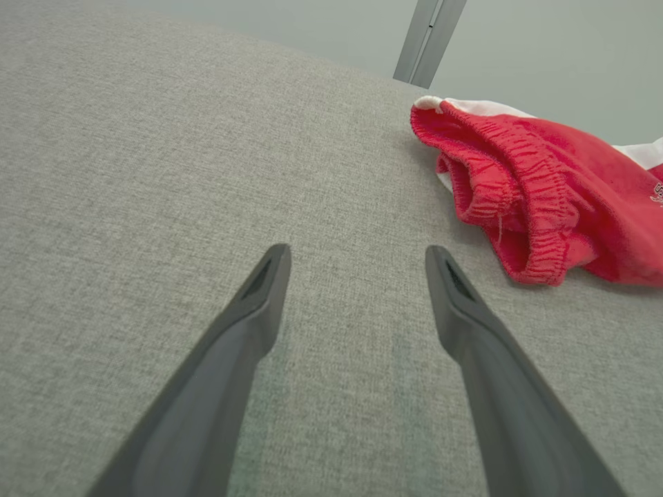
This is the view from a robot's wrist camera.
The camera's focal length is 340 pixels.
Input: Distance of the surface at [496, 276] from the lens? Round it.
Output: About 0.17 m.
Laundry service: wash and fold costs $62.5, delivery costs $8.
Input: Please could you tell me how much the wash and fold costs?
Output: $62.5
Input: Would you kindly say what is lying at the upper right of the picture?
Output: A crumpled red and white garment
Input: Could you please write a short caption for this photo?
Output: A two-fingered gripper reaches over a fabric surface where a piece of clothing lies crumpled.
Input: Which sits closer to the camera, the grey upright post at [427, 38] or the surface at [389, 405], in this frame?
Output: The surface at [389, 405].
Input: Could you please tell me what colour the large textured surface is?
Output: The large textured surface is grey.
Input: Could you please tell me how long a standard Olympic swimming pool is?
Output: A standard Olympic swimming pool is 50 metres long.
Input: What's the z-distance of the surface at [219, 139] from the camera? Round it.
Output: About 0.19 m.
